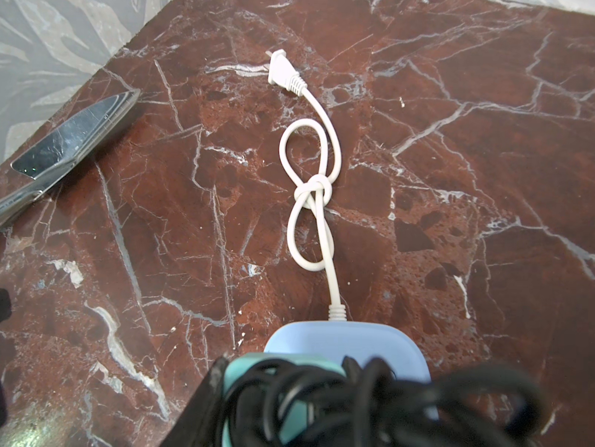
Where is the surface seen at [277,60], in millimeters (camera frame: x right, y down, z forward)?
(-21, -155, 258)

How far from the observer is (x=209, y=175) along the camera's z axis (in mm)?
250

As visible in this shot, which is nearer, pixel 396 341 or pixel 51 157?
pixel 396 341

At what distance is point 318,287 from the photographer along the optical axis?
0.20m

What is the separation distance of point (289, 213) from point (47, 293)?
0.807 ft

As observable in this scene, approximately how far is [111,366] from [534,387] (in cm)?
29.5

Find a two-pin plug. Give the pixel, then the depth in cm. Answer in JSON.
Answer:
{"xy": [283, 73], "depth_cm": 26.1}

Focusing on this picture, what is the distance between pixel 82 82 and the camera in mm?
400

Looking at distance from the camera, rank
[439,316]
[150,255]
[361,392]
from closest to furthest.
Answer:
1. [361,392]
2. [439,316]
3. [150,255]

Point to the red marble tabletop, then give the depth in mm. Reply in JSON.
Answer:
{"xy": [513, 194], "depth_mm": 202}

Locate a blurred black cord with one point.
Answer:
(359, 394)

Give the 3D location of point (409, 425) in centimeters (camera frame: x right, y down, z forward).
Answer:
(2.7, 4.6, 6.3)

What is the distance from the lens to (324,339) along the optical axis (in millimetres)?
136

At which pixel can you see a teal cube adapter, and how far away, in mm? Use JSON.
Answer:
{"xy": [239, 370], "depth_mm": 84}

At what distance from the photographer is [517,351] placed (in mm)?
166

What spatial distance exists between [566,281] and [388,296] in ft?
0.37

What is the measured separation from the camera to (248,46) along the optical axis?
0.31 metres

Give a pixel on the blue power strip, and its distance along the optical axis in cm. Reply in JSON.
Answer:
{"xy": [377, 345], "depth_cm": 13.5}

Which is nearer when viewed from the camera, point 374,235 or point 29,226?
point 374,235

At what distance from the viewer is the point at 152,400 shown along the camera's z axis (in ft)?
0.60

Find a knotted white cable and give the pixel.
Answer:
[314, 186]

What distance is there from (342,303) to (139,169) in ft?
0.82

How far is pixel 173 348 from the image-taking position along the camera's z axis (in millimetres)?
194
